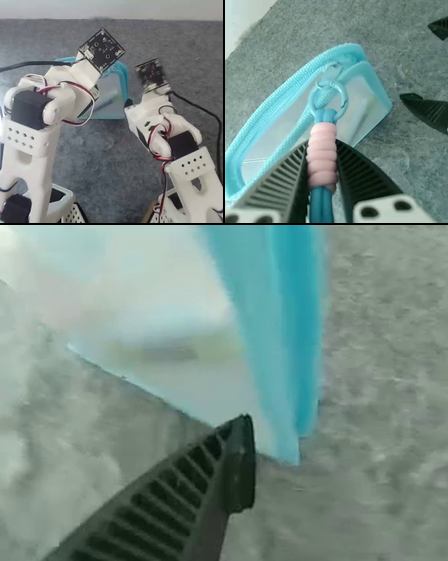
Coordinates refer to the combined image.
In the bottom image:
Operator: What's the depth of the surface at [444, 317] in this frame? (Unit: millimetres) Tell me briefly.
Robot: The surface at [444, 317] has a depth from the camera of 276 millimetres.
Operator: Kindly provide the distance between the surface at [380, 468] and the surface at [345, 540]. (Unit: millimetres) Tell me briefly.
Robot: The 3D distance between the surface at [380, 468] and the surface at [345, 540] comes to 34 millimetres.
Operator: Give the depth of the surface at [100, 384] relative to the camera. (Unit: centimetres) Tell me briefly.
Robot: The surface at [100, 384] appears at a camera distance of 28.8 centimetres.
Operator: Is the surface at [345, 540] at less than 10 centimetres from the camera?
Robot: no
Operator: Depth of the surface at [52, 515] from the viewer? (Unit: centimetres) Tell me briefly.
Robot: The surface at [52, 515] sits 27.0 centimetres from the camera.
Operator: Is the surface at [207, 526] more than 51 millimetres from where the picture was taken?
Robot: yes
